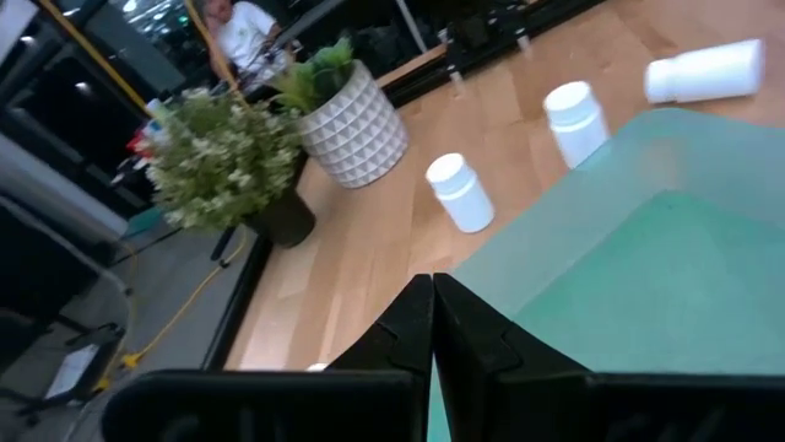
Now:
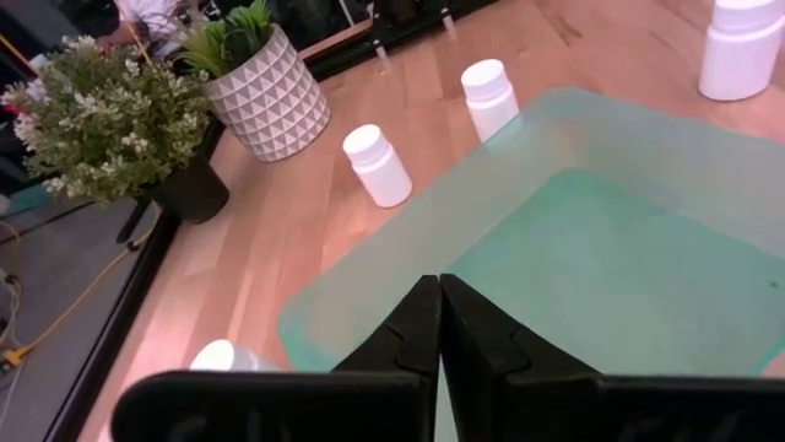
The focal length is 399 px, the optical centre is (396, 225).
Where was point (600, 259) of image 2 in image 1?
[710, 290]
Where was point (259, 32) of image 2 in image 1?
[343, 70]
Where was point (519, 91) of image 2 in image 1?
[606, 110]
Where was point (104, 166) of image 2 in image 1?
[214, 200]
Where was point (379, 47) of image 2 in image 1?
[454, 72]
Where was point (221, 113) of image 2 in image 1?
[308, 146]
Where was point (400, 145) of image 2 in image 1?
[480, 170]
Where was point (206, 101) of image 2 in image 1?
[297, 136]
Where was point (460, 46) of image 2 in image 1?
[538, 65]
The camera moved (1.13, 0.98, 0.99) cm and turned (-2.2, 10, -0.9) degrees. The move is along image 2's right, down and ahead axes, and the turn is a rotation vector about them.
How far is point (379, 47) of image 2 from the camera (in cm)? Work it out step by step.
Match in image 1: (454, 72)
Lens distortion: small
Corrected for the turn = (454, 72) rotated by (2.2, -10, 0.9) degrees = (387, 56)
Shift in y = 56 - 47 = 9 px, too small to triangulate
Depth by eye: about 58.3 cm
